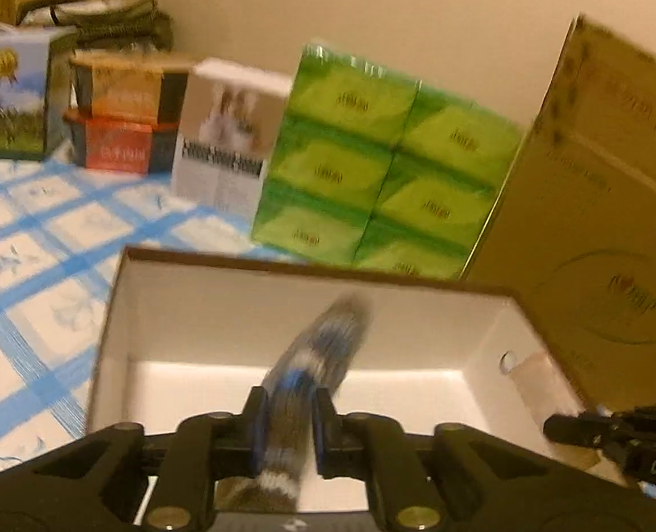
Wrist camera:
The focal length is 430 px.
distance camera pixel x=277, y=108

About 484 millimetres.

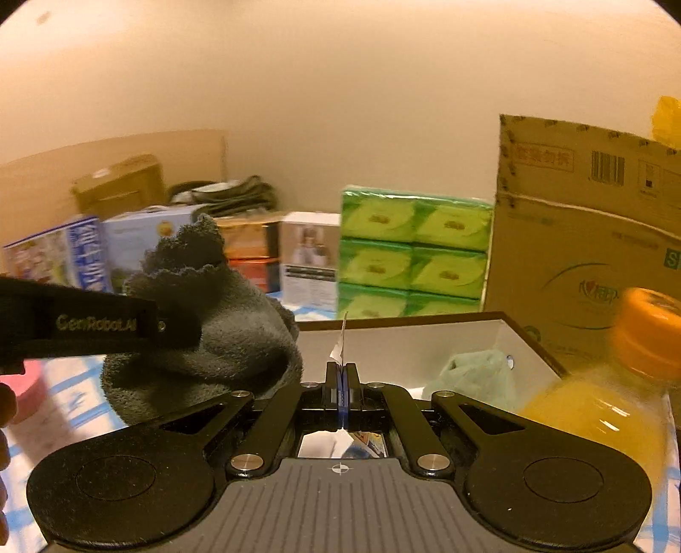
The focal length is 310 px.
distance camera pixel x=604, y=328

About 376 millimetres.

